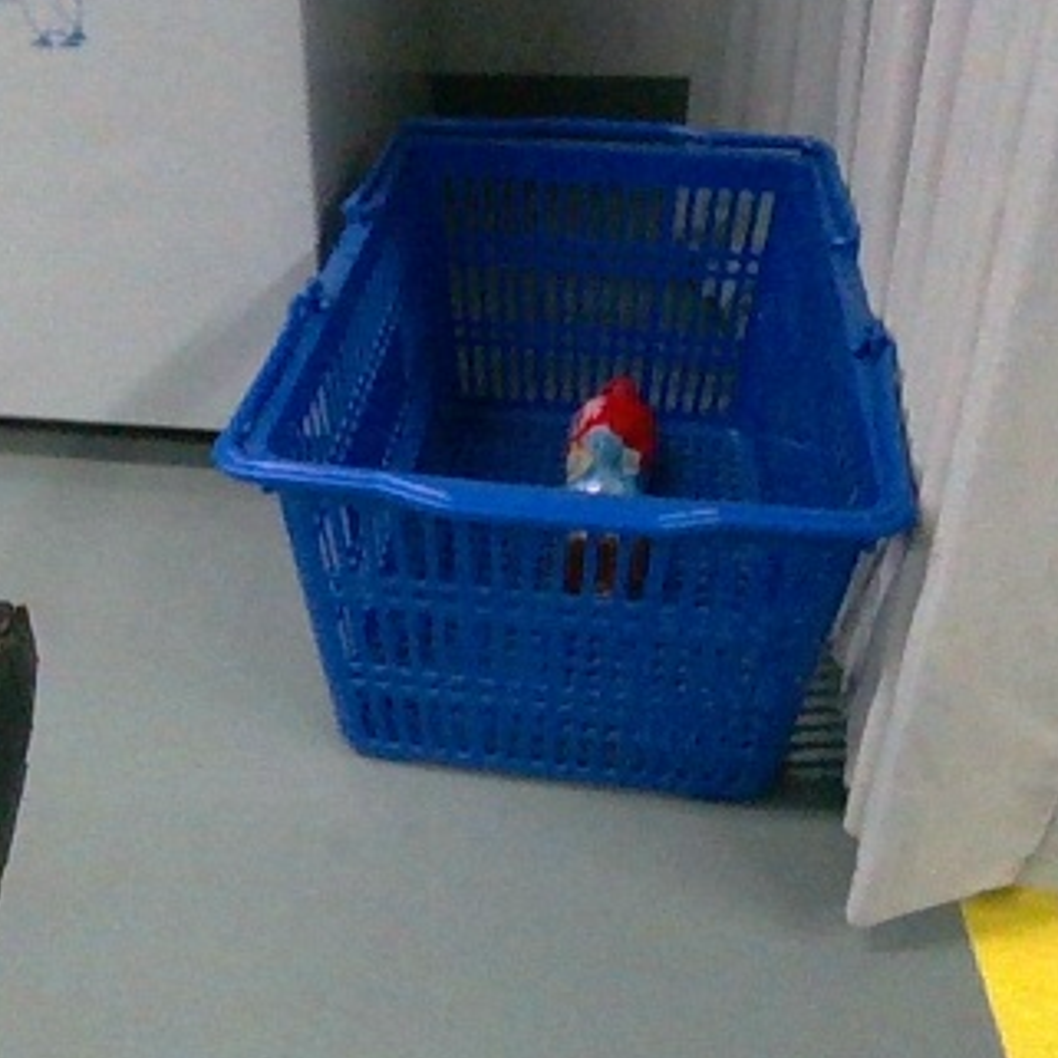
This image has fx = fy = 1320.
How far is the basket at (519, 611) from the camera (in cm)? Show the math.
Actual span ≈ 31.4 cm
Opposite edges: (236, 412), (914, 487)
Apparent span = √((914 - 236)² + (487 - 412)²) = 682 px
Depth = focal length × actual span / apparent span = 1320 × 31.4 / 682 = 60.8 cm
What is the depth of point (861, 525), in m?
0.556
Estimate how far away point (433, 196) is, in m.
0.913
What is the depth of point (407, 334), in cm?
85.8
